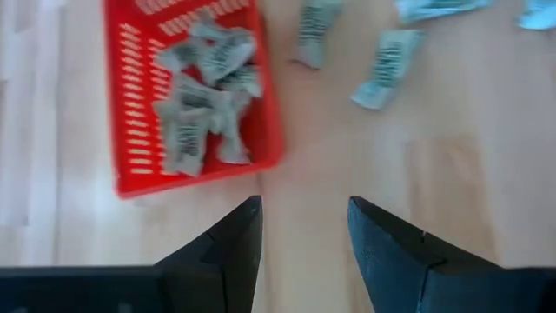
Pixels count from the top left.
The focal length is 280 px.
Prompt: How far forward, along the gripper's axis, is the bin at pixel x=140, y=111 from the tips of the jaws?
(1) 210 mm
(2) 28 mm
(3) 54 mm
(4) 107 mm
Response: (4) 107 mm

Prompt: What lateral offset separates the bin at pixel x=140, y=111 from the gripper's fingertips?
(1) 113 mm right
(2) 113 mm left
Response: (2) 113 mm left

